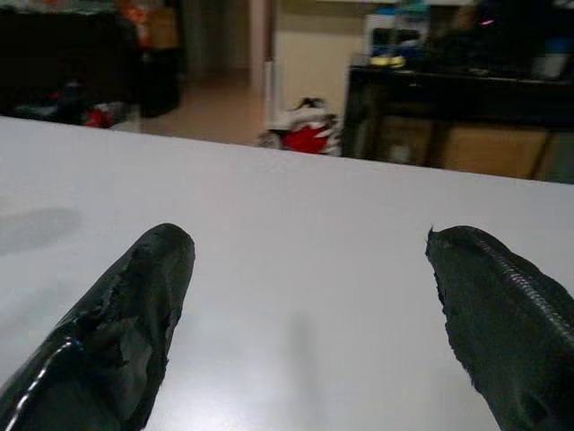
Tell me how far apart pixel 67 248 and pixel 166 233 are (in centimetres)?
30.3

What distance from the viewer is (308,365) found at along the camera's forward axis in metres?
0.237

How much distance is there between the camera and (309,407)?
21.2 cm

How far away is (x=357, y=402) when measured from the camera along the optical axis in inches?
8.43

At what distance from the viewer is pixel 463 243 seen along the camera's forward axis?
8.4 cm

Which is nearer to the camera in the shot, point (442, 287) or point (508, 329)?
point (508, 329)

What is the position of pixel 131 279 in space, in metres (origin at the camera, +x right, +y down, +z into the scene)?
(-0.030, 0.013, 0.069)

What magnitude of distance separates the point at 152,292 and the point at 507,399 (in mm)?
73

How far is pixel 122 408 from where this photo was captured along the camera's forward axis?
0.064 m

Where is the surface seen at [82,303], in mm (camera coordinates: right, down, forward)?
(-37, 17, 66)

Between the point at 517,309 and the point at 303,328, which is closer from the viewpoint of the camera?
the point at 517,309

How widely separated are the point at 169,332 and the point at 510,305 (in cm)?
7.2

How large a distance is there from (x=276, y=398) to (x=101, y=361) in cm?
18.0

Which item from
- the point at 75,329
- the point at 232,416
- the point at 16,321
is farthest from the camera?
the point at 16,321

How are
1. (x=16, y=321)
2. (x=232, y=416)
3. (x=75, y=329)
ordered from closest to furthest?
(x=75, y=329), (x=232, y=416), (x=16, y=321)

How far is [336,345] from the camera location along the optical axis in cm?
25.1

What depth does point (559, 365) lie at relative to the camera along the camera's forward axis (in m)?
0.063

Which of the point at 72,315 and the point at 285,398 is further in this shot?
the point at 285,398

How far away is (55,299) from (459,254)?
29.9 cm

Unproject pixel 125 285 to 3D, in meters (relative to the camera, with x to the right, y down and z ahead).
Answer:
(-0.030, 0.014, 0.068)

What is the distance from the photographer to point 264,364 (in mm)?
236

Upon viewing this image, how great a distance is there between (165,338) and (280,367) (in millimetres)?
172

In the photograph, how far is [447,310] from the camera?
92 mm
